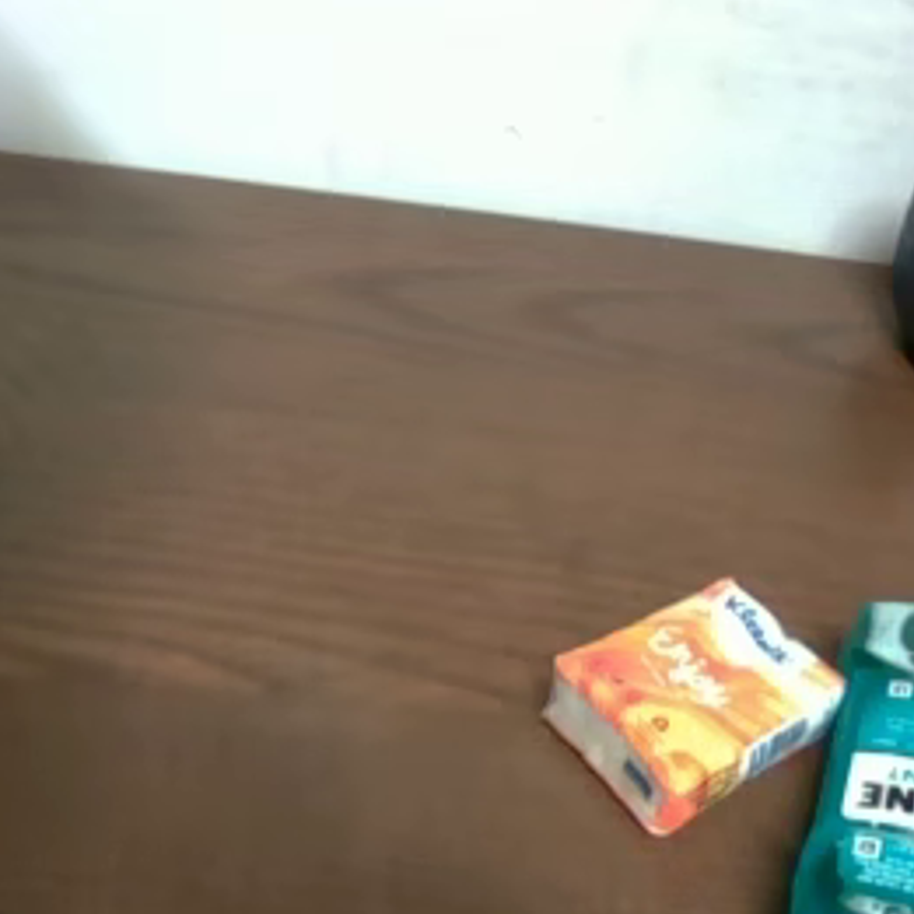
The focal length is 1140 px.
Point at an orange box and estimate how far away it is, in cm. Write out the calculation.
Pixel: (691, 695)
Opposite edges: (643, 620), (745, 780)
Size in the image = sqrt((745 - 643)**2 + (780 - 620)**2) = 190 px
Actual size ~ 5.5 cm
Distance from the camera = focal length * actual size / size in the image = 1140 * 5.5 / 190 = 33.0 cm
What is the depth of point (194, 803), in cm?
29.5
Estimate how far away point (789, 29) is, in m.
0.547
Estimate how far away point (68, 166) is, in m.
0.561
